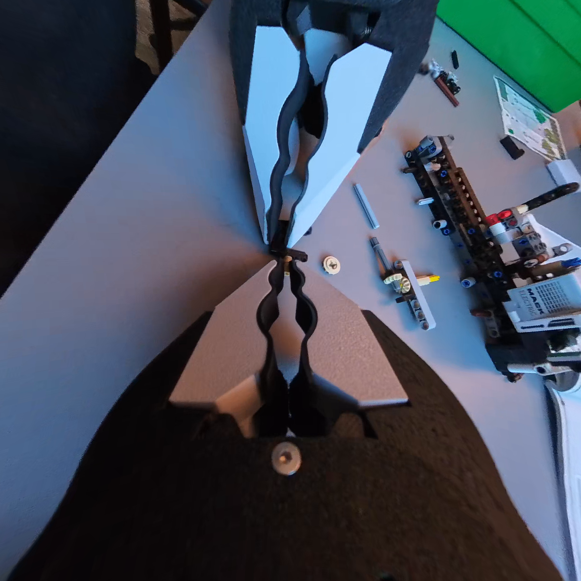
> Which is closer to where the photo was taken from, pixel (546,93) or pixel (62,188)?
That would be pixel (62,188).
> Give me the depth of pixel (93,353). (Unit: cm)
11.2 centimeters or so.
> Pixel (539,301) — depth (cm)?
That's 16.5 centimeters.
> Tell me the distance from the camera to pixel (87,270). (Unit: cm)
It's about 12.0 centimeters away.
> Work out how far pixel (363,116) is from the camera's viewpoint. (Unit: cm)
The camera is 11.7 centimeters from pixel (363,116).
> What is the depth value of pixel (483,173) (cm)?
Close to 27.4 centimeters.
